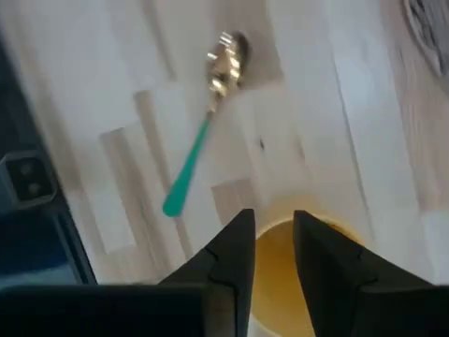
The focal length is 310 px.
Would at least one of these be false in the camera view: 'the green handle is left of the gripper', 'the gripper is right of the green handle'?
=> no
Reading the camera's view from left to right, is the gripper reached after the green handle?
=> yes
